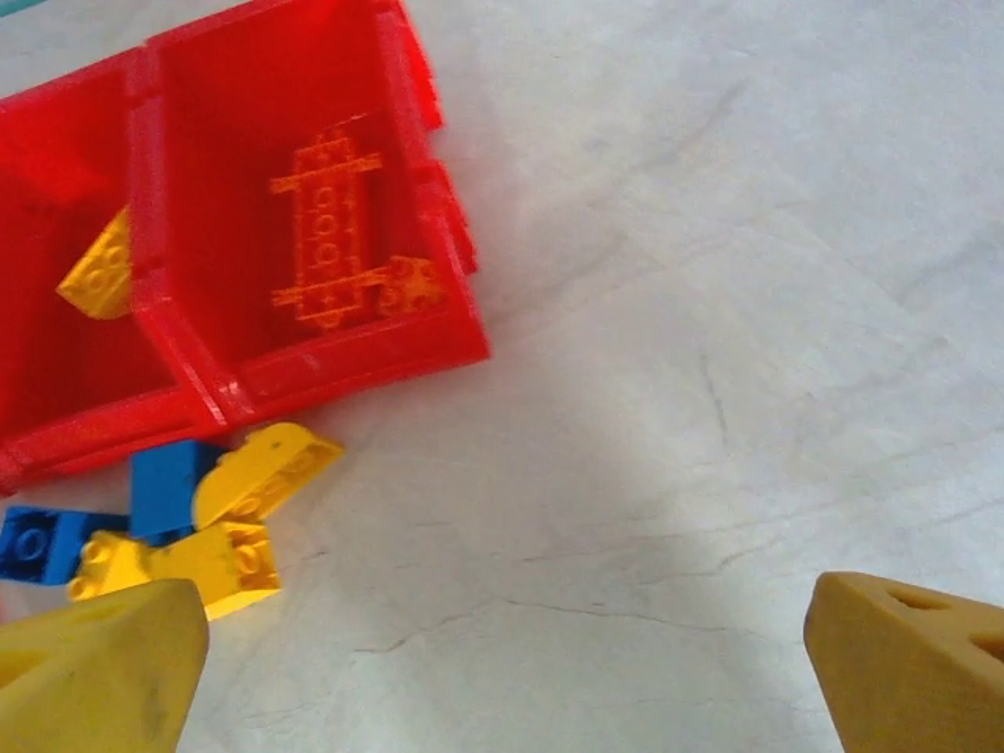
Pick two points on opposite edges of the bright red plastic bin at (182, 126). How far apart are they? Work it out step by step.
Physical span ≈ 18.2 cm
Opposite edges: (149, 43), (254, 421)
Apparent span = √((254 − 149)² + (421 − 43)²) = 392 px
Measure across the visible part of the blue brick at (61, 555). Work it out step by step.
Physical span ≈ 3.1 cm
Opposite edges: (59, 584), (66, 511)
Apparent span = √((66 − 59)² + (584 − 511)²) = 73 px
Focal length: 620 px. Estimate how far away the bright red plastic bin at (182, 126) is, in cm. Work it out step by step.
Distance from the camera = focal length × physical span / apparent span = 620 × 18.2 / 392 = 28.8 cm
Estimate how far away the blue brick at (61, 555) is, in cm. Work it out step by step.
Distance from the camera = focal length × physical span / apparent span = 620 × 3.1 / 73 = 26.3 cm
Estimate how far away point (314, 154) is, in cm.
31.5
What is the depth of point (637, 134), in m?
0.304
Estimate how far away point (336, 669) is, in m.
0.264
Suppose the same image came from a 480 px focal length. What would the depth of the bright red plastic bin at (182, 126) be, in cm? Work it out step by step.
Distance from the camera = focal length × physical span / apparent span = 480 × 18.2 / 392 = 22.3 cm
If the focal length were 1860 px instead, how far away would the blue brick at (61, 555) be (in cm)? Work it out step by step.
Distance from the camera = focal length × physical span / apparent span = 1860 × 3.1 / 73 = 79.0 cm
